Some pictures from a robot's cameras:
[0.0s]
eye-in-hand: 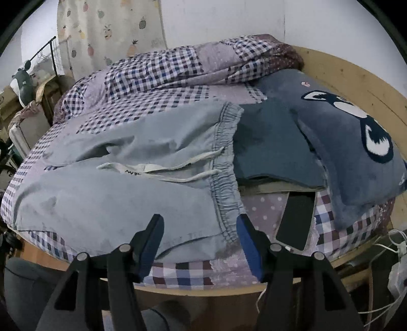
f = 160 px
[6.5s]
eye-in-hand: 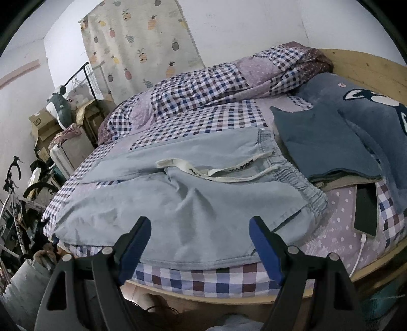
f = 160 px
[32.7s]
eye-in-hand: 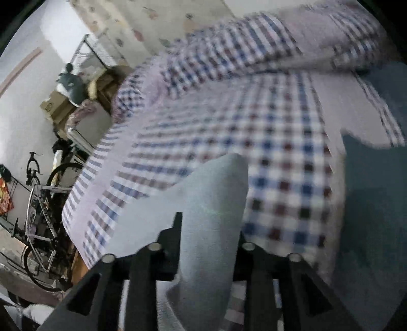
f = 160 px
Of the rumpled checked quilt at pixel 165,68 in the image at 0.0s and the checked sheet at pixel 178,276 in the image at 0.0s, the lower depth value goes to the checked sheet.
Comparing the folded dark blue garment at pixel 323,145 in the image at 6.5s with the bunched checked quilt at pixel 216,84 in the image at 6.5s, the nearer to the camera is the folded dark blue garment.
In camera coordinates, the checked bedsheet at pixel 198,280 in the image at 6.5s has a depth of 25.1 centimetres.
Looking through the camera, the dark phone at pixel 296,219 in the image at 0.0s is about 28.1 centimetres away.
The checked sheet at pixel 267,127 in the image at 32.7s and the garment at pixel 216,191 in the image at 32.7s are 35.1 centimetres apart.
